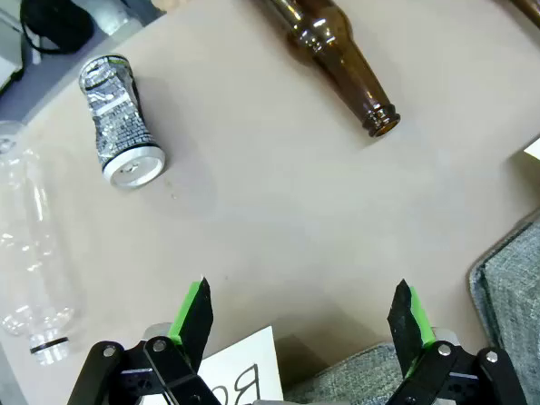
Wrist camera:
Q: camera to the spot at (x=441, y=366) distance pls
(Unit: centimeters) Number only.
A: 7.8
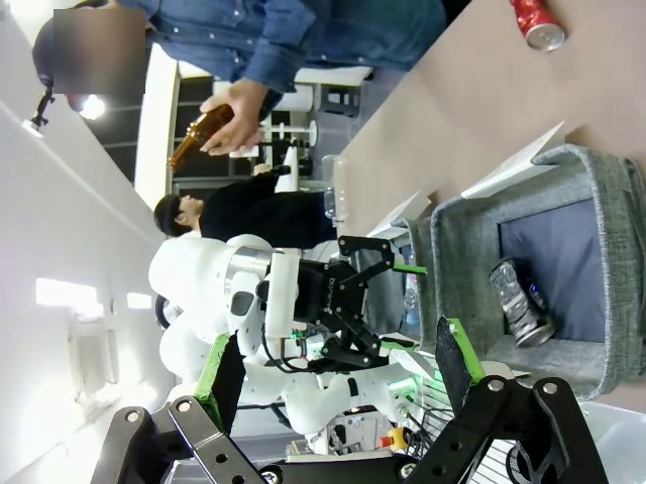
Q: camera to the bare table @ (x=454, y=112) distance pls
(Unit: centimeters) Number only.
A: 56.3
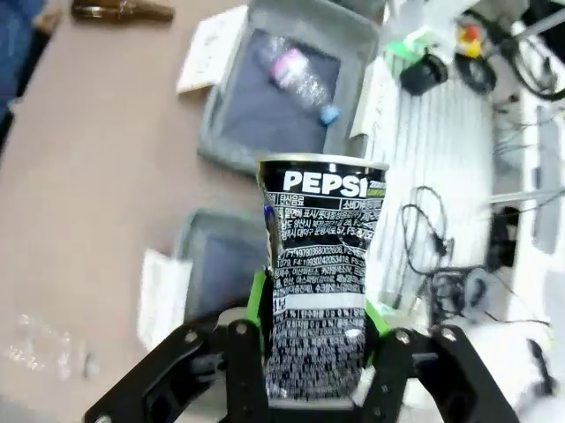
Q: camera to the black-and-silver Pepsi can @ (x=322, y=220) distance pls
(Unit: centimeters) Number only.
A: 11.5
